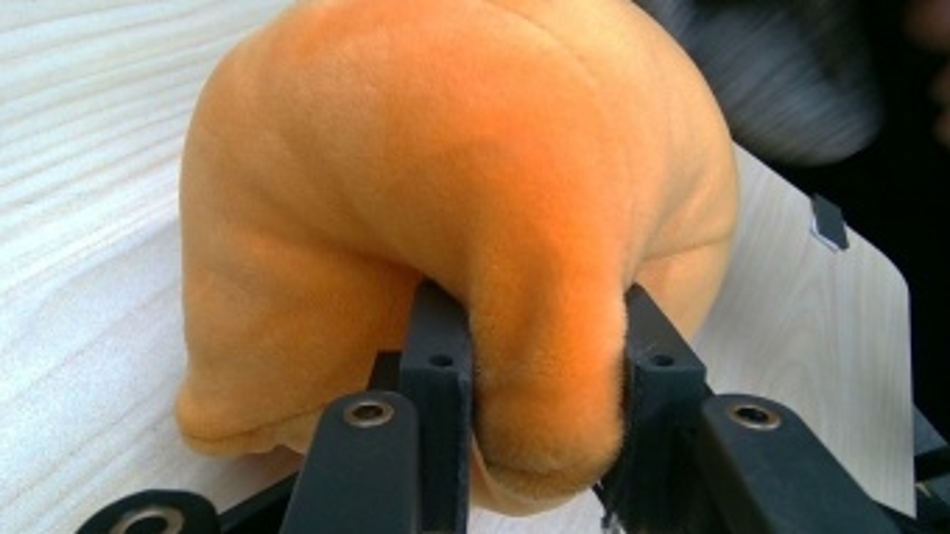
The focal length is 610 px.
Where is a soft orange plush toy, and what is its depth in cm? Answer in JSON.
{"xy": [456, 132], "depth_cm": 7.7}
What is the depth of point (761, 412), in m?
0.071
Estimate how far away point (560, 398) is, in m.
0.078
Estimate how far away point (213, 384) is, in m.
0.110
